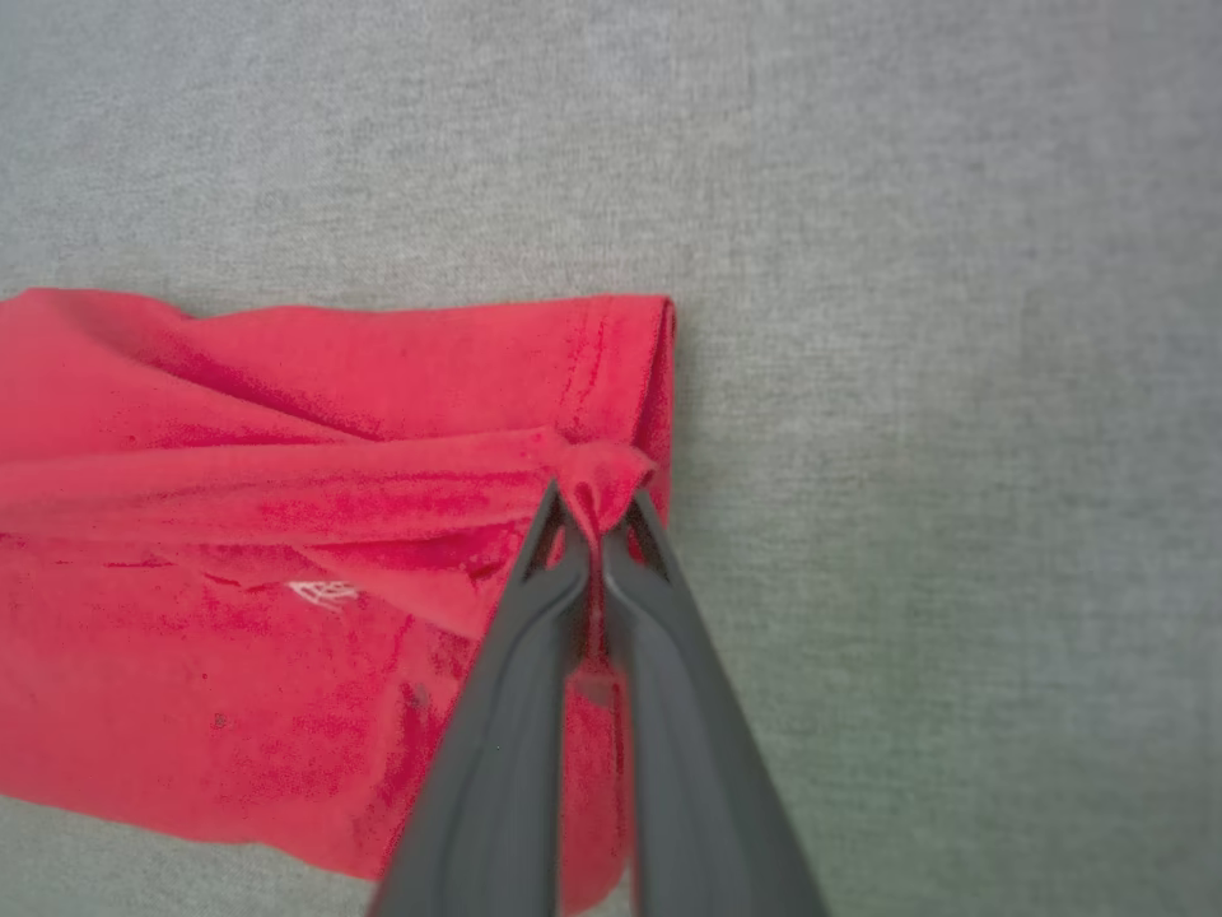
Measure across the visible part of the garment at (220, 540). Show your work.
Physical size ~ 13.8 cm
Edges: (216, 840), (223, 317)
Size in pixels = sqrt((223 - 216)**2 + (840 - 317)**2) = 523 px
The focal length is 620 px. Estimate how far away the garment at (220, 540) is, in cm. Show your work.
Depth = focal length * physical size / size in pixels = 620 * 13.8 / 523 = 16.4 cm
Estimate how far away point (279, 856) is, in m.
0.157
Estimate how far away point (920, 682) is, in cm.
11.9
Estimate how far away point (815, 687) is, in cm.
12.4
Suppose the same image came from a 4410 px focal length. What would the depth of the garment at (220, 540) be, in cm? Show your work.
Depth = focal length * physical size / size in pixels = 4410 * 13.8 / 523 = 116.4 cm
